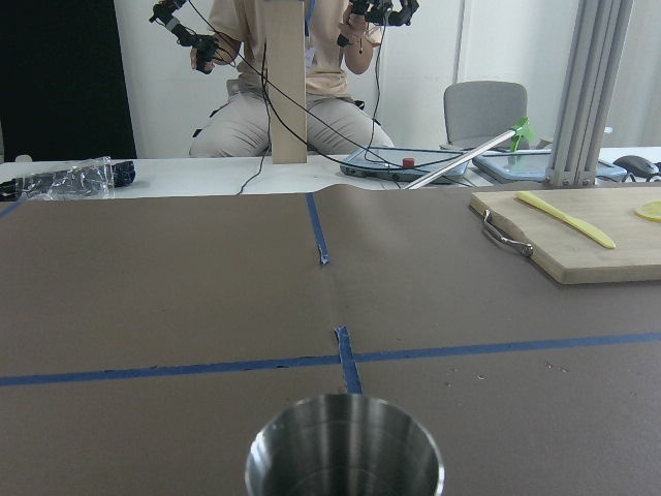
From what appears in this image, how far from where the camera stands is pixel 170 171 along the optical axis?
1227mm

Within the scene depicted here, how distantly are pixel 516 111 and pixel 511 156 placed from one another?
46.62 inches

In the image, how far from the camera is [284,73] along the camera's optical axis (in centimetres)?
121.1

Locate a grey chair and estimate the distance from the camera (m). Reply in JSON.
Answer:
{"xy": [485, 109], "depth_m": 2.217}

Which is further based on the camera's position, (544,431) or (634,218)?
(634,218)

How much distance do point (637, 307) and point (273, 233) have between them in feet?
1.209

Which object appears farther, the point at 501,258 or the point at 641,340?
the point at 501,258

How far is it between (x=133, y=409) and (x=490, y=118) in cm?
224.2

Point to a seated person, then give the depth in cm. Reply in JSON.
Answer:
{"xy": [328, 74], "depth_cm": 165.2}

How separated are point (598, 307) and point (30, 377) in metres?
0.441

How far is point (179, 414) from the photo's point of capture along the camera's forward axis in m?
0.292

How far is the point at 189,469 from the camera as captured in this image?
25.5 cm

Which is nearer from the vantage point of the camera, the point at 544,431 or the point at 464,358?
the point at 544,431

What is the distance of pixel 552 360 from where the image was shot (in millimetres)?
341

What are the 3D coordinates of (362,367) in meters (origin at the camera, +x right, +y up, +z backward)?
(0.022, -0.081, -0.334)

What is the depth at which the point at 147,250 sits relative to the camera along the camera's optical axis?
1.694ft

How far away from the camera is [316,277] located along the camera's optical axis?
458 mm

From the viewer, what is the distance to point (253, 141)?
58.52 inches

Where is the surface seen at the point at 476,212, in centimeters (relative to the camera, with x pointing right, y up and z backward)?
(18.9, 5.0, -62.5)
